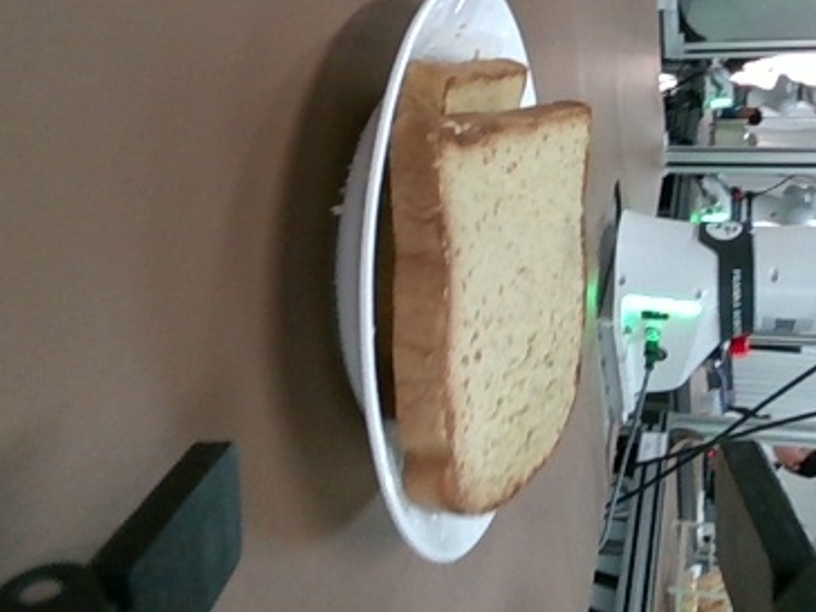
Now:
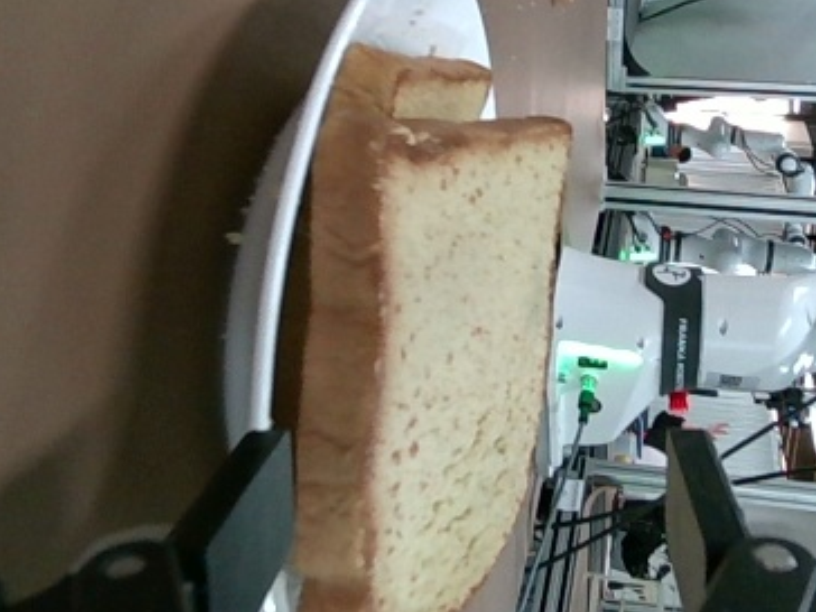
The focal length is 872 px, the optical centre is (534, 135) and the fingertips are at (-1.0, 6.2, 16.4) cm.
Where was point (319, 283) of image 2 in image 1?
[400, 237]
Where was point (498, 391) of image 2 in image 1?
[543, 317]
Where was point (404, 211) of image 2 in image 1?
[456, 182]
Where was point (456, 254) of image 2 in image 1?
[499, 212]
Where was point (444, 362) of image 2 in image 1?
[497, 292]
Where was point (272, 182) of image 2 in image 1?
[361, 168]
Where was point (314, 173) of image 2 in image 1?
[391, 159]
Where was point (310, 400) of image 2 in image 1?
[400, 320]
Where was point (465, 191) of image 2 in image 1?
[502, 164]
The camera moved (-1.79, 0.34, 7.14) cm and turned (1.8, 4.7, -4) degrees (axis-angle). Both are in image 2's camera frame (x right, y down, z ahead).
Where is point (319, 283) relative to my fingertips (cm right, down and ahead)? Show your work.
Match in image 1: (400, 237)
Lens distortion: small
Corrected for the turn = (400, 237) rotated by (-1.8, -4.7, 4) degrees = (317, 254)
Parallax in y = 254 - 283 = -29 px
Pixels from centre = 254 - 135 = 119 px
Depth = (focal length × move down - pixels from centre × move ahead) / parallax = (872 × 0.34 - 119 × 7.14) / (-29) = (296.48 - 849.66) / (-29) = -553.18 / (-29) = 19.1 cm
Right of the camera = (x - centre x) × depth / focal length = (319 - 534) × 19.1 / 872 = -4.7 cm
Down from the camera = (y - centre y) × depth / focal length = (283 - 135) × 19.1 / 872 = 3.2 cm
From the fingertips = (right, down, depth) - fingertips = (-4.7, 3.2, 19.1) - (-1.0, 6.2, 16.4) = (-3.7, -3.0, 2.7) cm
Between the fingers? no
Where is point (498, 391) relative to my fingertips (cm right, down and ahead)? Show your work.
Match in image 1: (543, 317)
Lens distortion: small
Corrected for the turn = (543, 317) rotated by (-1.8, -4.7, 4) degrees = (457, 344)
Parallax in y = 344 - 391 = -47 px
Pixels from centre = 344 - 135 = 209 px
Depth = (focal length × move down - pixels from centre × move ahead) / parallax = (872 × 0.34 - 209 × 7.14) / (-47) = (296.48 - 1492.26) / (-47) = -1195.78 / (-47) = 25.4 cm
Right of the camera = (x - centre x) × depth / focal length = (498 - 534) × 25.4 / 872 = -1.0 cm
Down from the camera = (y - centre y) × depth / focal length = (391 - 135) × 25.4 / 872 = 7.5 cm
From the fingertips = (right, down, depth) - fingertips = (-1.0, 7.5, 25.4) - (-1.0, 6.2, 16.4) = (0.0, 1.3, 9.0) cm
Between the fingers? no
